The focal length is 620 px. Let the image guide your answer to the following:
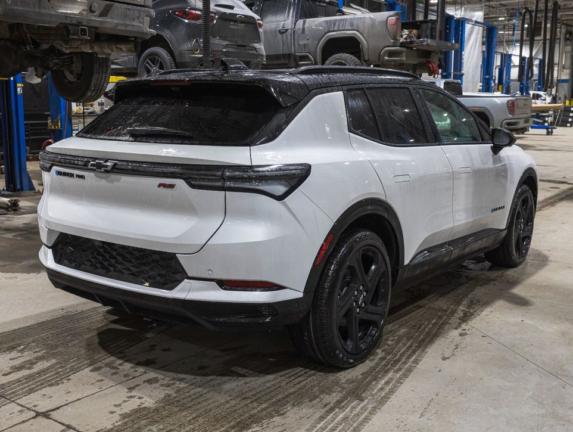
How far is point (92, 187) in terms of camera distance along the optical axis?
123 inches

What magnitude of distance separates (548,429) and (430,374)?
681 mm

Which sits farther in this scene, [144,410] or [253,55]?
[253,55]

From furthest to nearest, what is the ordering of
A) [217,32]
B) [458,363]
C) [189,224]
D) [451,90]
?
[451,90] > [217,32] > [458,363] > [189,224]

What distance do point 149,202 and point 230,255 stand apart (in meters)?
0.49

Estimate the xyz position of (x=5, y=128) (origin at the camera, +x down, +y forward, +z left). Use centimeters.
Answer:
(-127, 904, 408)

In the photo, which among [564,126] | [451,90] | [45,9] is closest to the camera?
[45,9]

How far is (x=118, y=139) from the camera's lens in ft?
10.6

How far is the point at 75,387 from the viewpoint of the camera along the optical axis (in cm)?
312

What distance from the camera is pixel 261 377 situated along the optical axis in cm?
327

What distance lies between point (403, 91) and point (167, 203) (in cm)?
191

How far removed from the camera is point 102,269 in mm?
3117

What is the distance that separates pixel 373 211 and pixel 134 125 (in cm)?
135

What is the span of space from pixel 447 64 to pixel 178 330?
18.5m

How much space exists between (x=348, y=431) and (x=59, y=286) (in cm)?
172

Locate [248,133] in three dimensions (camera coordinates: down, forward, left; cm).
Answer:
(-39, 294, 18)

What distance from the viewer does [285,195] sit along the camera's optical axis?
9.18 ft

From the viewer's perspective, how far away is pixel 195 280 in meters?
2.82

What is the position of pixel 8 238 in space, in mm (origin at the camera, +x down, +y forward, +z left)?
(237, 6529, 2914)

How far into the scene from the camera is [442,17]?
35.1 ft

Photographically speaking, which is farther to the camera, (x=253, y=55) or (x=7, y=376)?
(x=253, y=55)

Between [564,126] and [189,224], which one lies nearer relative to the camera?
[189,224]

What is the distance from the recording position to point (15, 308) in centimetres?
432
